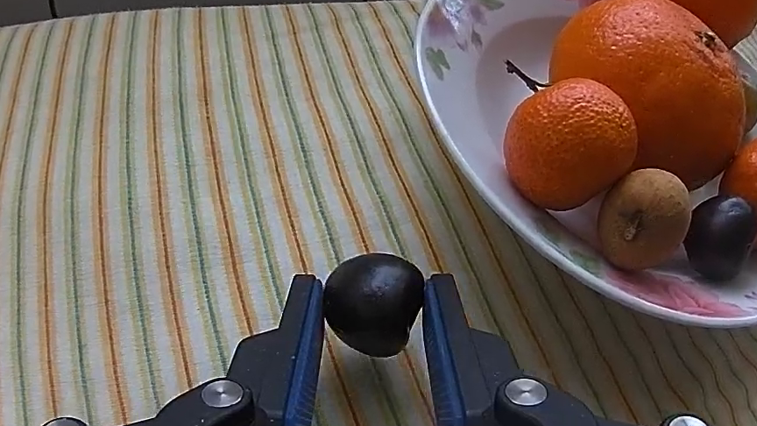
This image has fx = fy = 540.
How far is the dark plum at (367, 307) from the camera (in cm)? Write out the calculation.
Actual span ~ 2.3 cm
Endpoints: (351, 347), (390, 254)
Apparent span = sqrt((390 - 351)**2 + (347 - 254)**2) = 101 px
Distance = focal length * actual span / apparent span = 540 * 2.3 / 101 = 12.3 cm
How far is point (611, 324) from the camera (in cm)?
15.0
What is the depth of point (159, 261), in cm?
13.9
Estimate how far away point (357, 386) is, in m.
0.128
